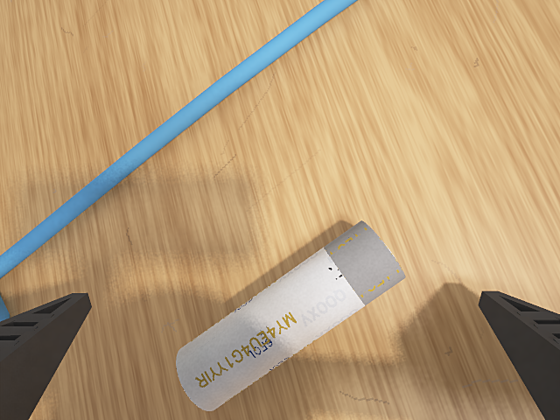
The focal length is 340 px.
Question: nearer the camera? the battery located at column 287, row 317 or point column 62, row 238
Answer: The battery located at column 287, row 317

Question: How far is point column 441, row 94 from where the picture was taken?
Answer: 4.6 inches

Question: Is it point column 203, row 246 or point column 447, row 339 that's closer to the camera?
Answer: Point column 447, row 339

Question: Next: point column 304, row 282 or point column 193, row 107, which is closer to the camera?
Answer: Point column 304, row 282

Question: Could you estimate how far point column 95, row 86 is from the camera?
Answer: 5.8 inches

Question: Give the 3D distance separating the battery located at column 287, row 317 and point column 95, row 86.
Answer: 5.0 inches

